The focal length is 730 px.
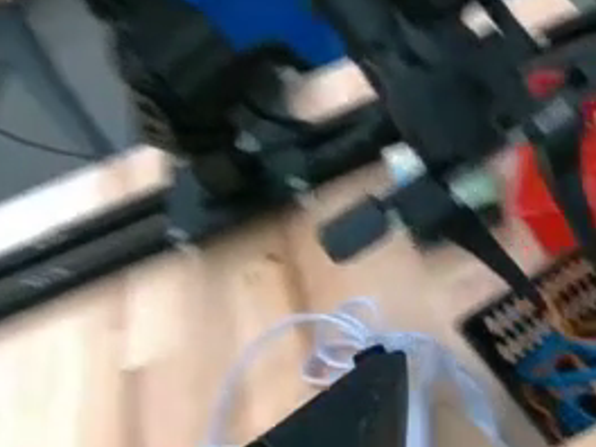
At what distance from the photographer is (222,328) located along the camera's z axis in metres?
0.575

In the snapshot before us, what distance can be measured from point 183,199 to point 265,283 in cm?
12.2

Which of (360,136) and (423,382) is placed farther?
(360,136)

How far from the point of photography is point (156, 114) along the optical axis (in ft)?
1.918

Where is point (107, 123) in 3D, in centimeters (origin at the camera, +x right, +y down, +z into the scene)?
(-60.0, -32.4, 259.8)

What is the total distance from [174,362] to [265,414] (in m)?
0.102

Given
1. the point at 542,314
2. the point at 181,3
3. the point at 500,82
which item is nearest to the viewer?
the point at 500,82

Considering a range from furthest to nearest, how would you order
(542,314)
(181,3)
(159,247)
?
1. (159,247)
2. (181,3)
3. (542,314)

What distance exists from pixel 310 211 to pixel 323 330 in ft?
0.447

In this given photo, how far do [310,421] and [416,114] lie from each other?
269 mm

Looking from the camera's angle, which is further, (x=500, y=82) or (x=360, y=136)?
(x=360, y=136)

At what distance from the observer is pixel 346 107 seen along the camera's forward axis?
2.342 ft

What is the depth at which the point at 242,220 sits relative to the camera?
642 millimetres

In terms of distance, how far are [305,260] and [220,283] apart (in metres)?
0.074

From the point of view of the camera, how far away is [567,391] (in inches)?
15.33

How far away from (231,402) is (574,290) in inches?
9.75

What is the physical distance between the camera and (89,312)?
0.658 meters

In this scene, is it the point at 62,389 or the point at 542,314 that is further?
the point at 62,389

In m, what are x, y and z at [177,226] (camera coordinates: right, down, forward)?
(-0.096, 0.004, 0.647)

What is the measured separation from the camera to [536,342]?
41.6cm

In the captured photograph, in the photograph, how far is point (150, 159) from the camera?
0.779 meters

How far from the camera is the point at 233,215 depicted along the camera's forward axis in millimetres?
641

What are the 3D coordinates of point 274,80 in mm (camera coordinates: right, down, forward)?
(-19, -137, 731)
